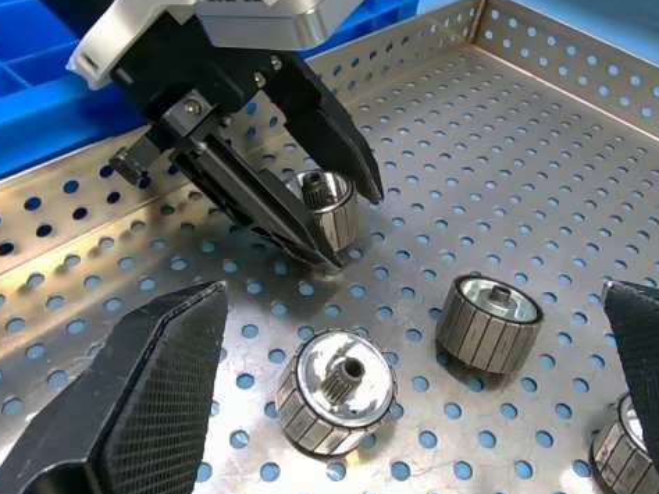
Question: Compare the depth of point column 656, row 221 and point column 314, row 174; which is closer to the camera?
Answer: point column 314, row 174

Question: In this image, which is closer: point column 358, row 118 or point column 242, row 36?
Answer: point column 242, row 36

Question: Please compare point column 599, row 272 and point column 551, row 380 and say which is nearer to the camera.
Answer: point column 551, row 380

Question: For this image, determine the depth of point column 448, row 402. Report lengths in centimetres. Digits only.
Answer: 19.9

Question: dist point column 551, row 380 to point column 242, row 36? Report lengths in centimetres. Digits only.
Answer: 16.7

